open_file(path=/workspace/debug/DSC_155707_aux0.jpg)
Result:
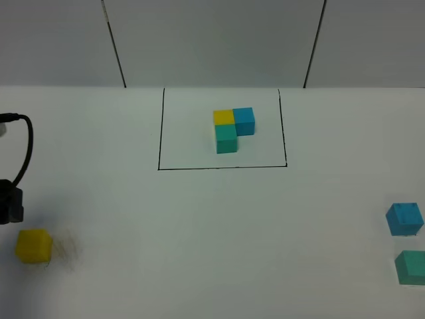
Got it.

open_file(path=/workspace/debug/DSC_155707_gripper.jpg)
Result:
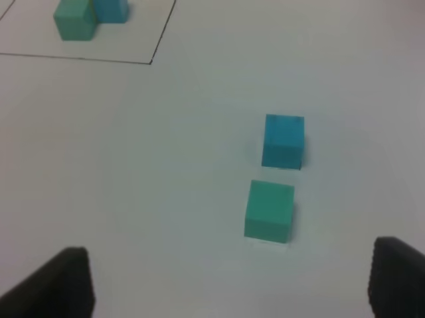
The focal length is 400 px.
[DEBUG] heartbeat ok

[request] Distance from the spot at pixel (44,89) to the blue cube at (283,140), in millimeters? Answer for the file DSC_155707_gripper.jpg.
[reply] 312 mm
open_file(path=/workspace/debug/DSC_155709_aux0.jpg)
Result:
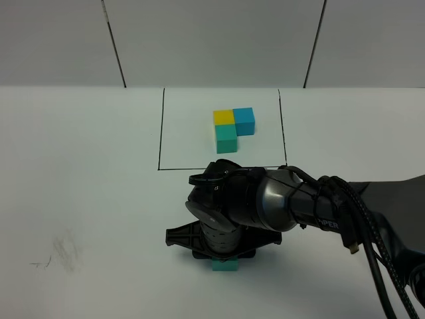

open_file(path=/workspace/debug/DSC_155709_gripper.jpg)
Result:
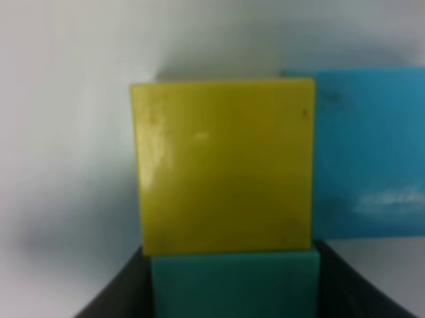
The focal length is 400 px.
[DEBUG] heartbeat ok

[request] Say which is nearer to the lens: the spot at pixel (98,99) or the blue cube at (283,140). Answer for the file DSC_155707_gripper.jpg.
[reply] the blue cube at (283,140)
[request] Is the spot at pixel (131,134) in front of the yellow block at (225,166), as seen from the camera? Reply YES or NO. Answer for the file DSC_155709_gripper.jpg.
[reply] NO
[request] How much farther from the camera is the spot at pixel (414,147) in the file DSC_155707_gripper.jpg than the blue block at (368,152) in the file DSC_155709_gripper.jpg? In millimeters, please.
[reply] 354 mm
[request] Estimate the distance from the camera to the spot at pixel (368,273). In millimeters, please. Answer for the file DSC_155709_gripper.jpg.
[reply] 105 mm
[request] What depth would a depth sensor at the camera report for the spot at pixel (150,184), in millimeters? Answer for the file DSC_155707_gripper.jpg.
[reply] 423 mm
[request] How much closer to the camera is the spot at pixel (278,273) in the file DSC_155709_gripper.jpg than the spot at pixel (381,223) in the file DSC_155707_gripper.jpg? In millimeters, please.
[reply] 291 mm
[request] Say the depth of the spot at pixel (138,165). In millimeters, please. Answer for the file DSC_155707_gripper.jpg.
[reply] 439 mm
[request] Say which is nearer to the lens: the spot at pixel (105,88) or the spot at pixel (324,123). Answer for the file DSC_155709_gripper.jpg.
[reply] the spot at pixel (324,123)
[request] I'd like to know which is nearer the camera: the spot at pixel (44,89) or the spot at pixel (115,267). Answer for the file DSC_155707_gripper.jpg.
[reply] the spot at pixel (115,267)
